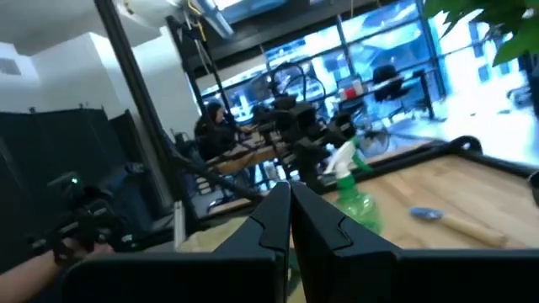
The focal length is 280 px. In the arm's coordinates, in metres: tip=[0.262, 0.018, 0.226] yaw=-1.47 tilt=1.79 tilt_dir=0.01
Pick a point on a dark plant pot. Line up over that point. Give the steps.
Dark plant pot: pixel (534, 178)
Where the gripper would land: below the picture
Offset right in the picture ≈ 0.259 m
Offset up in the picture ≈ 0.199 m
Picture right, in the arm's axes = (cos(yaw), sin(yaw)) = (cos(-1.47), sin(-1.47)) = (0.101, -0.995)
Picture up, in the arm's axes = (-sin(yaw), cos(yaw)) = (0.995, 0.101)
Move = offset right × picture right + offset up × picture up = 0.259 × (0.101, -0.995) + 0.199 × (0.995, 0.101) = (0.224, -0.238) m
Goal = tip + move = (0.262, 0.018) + (0.224, -0.238) = (0.486, -0.220) m
Length of the move = √(0.224² + (-0.238)²) = 0.327 m
Lined up already (within 0.02 m)? 0.327 ≥ 0.02, so no
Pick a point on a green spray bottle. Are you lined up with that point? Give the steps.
Green spray bottle: pixel (356, 202)
Where the gripper would land: below the picture
Offset right in the picture ≈ 0.091 m
Offset up in the picture ≈ 0.362 m
Picture right, in the arm's axes = (cos(yaw), sin(yaw)) = (cos(-1.47), sin(-1.47)) = (0.101, -0.995)
Picture up, in the arm's axes = (-sin(yaw), cos(yaw)) = (0.995, 0.101)
Move = offset right × picture right + offset up × picture up = 0.091 × (0.101, -0.995) + 0.362 × (0.995, 0.101) = (0.369, -0.054) m
Goal = tip + move = (0.262, 0.018) + (0.369, -0.054) = (0.631, -0.036) m
Length of the move = √(0.369² + (-0.054)²) = 0.373 m
Lined up (within 0.02 m)? 0.373 ≥ 0.02, so no
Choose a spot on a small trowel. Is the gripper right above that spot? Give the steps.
Small trowel: pixel (489, 236)
Where the gripper would land: below the picture
Offset right in the picture ≈ 0.221 m
Offset up in the picture ≈ 0.244 m
Picture right, in the arm's axes = (cos(yaw), sin(yaw)) = (cos(-1.47), sin(-1.47)) = (0.101, -0.995)
Picture up, in the arm's axes = (-sin(yaw), cos(yaw)) = (0.995, 0.101)
Move = offset right × picture right + offset up × picture up = 0.221 × (0.101, -0.995) + 0.244 × (0.995, 0.101) = (0.265, -0.195) m
Goal = tip + move = (0.262, 0.018) + (0.265, -0.195) = (0.527, -0.177) m
Length of the move = √(0.265² + (-0.195)²) = 0.329 m
Lined up (within 0.02 m)? 0.329 ≥ 0.02, so no
